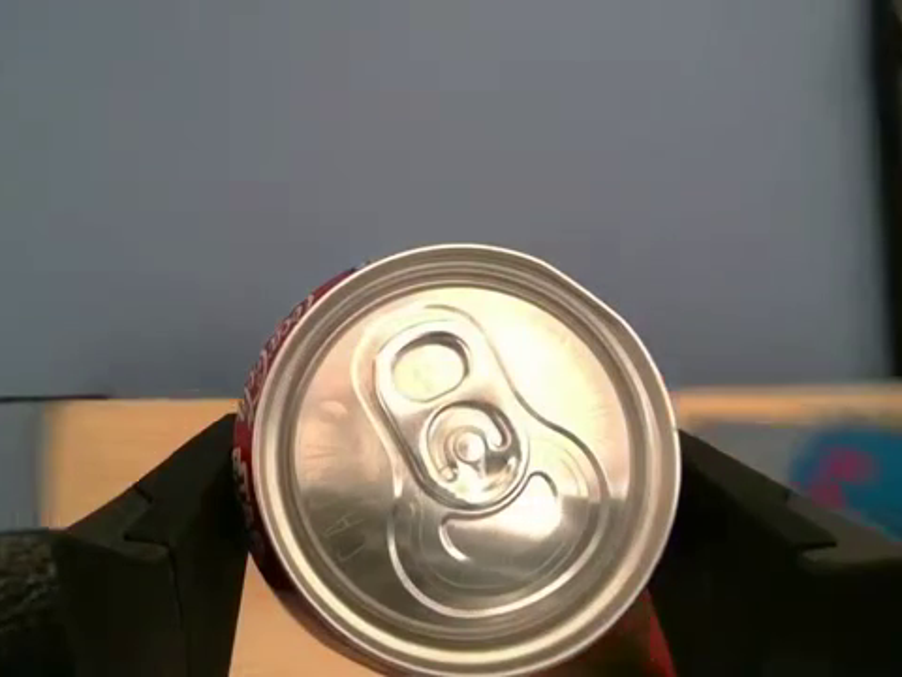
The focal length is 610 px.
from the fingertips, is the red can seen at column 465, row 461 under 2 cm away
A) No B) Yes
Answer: A
